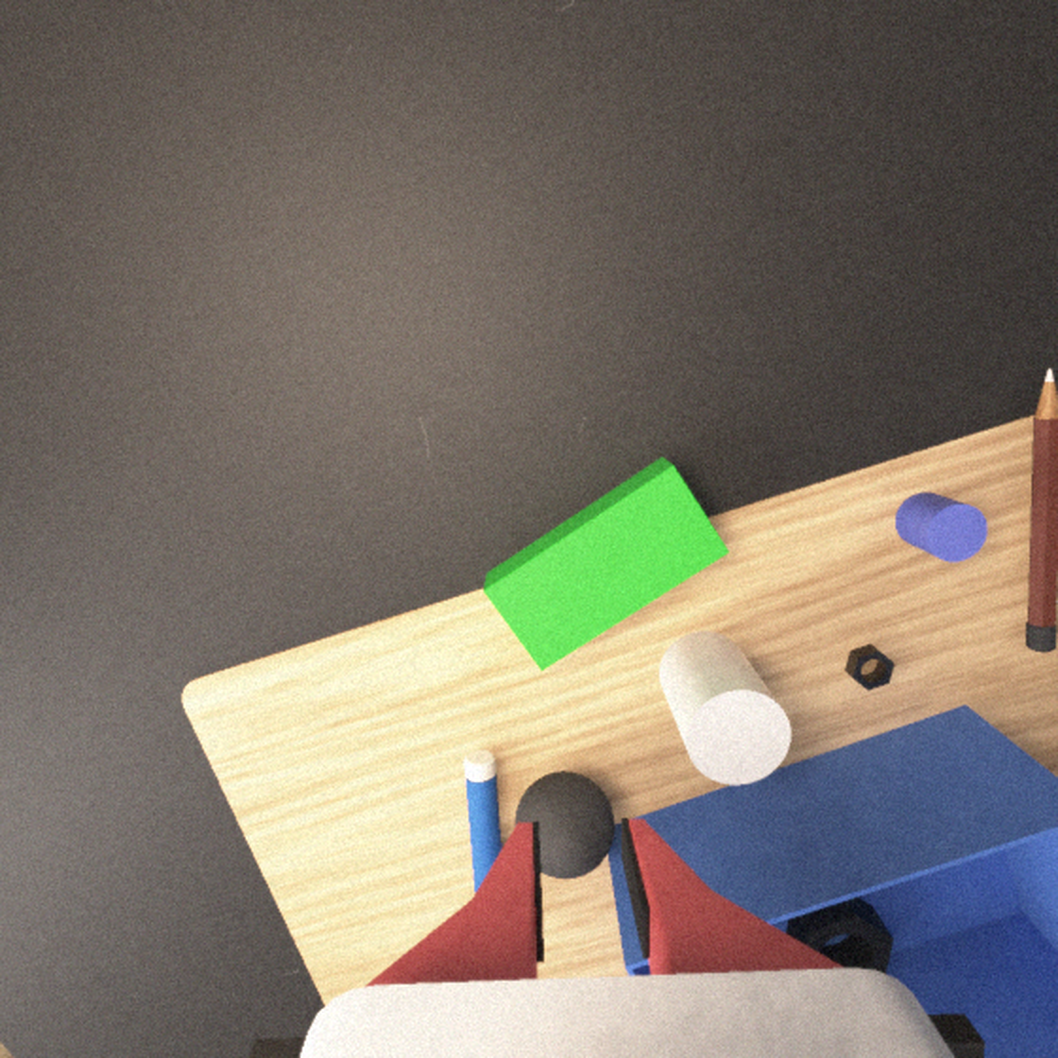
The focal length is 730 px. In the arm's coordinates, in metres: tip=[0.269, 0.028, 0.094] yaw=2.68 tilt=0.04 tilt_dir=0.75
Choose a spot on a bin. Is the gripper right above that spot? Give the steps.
Bin: pixel (890, 836)
Where the gripper would land: (560, 637)
Error right in the picture ≈ 0.119 m
Error up in the picture ≈ -0.069 m
Picture right, in the arm's axes = (cos(yaw), sin(yaw)) = (cos(2.68), sin(2.68)) = (-0.895, 0.445)
Picture up, in the arm's axes = (-sin(yaw), cos(yaw)) = (-0.445, -0.895)
Move = error right × picture right + error up × picture up = 0.119 × (-0.895, 0.445) + (-0.069) × (-0.445, -0.895) = (-0.076, 0.115) m
New position = tip + move = (0.269, 0.028) + (-0.076, 0.115) = (0.193, 0.143) m
Distance to move = √((-0.076)² + 0.115²) = 0.138 m
Lined up (within 0.02 m)? 0.138 ≥ 0.02, so no
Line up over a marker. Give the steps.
Marker: pixel (482, 813)
Where the gripper would land: (560, 637)
Error right in the picture ≈ -0.036 m
Error up in the picture ≈ -0.086 m
Picture right, in the arm's axes = (cos(yaw), sin(yaw)) = (cos(2.68), sin(2.68)) = (-0.895, 0.445)
Picture up, in the arm's axes = (-sin(yaw), cos(yaw)) = (-0.445, -0.895)
Move = error right × picture right + error up × picture up = -0.036 × (-0.895, 0.445) + (-0.086) × (-0.445, -0.895) = (0.070, 0.061) m
New position = tip + move = (0.269, 0.028) + (0.070, 0.061) = (0.339, 0.089) m
Distance to move = √(0.070² + 0.061²) = 0.093 m
Lined up before moving (within 0.02 m)? 0.093 ≥ 0.02, so no
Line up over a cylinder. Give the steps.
Cylinder: pixel (722, 709)
Where the gripper would land: (560, 637)
Error right in the picture ≈ 0.056 m
Error up in the picture ≈ -0.017 m
Picture right, in the arm's axes = (cos(yaw), sin(yaw)) = (cos(2.68), sin(2.68)) = (-0.895, 0.445)
Picture up, in the arm's axes = (-sin(yaw), cos(yaw)) = (-0.445, -0.895)
Move = error right × picture right + error up × picture up = 0.056 × (-0.895, 0.445) + (-0.017) × (-0.445, -0.895) = (-0.043, 0.040) m
New position = tip + move = (0.269, 0.028) + (-0.043, 0.040) = (0.226, 0.068) m
Distance to move = √((-0.043)² + 0.040²) = 0.059 m
Lined up before moving (within 0.02 m)? 0.059 ≥ 0.02, so no
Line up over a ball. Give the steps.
Ball: pixel (569, 822)
Where the gripper would land: (560, 637)
Error right in the picture ≈ 0.001 m
Error up in the picture ≈ -0.074 m
Picture right, in the arm's axes = (cos(yaw), sin(yaw)) = (cos(2.68), sin(2.68)) = (-0.895, 0.445)
Picture up, in the arm's axes = (-sin(yaw), cos(yaw)) = (-0.445, -0.895)
Move = error right × picture right + error up × picture up = 0.001 × (-0.895, 0.445) + (-0.074) × (-0.445, -0.895) = (0.032, 0.067) m
New position = tip + move = (0.269, 0.028) + (0.032, 0.067) = (0.301, 0.095) m
Distance to move = √(0.032² + 0.067²) = 0.074 m
Lined up before moving (within 0.02 m)? 0.074 ≥ 0.02, so no
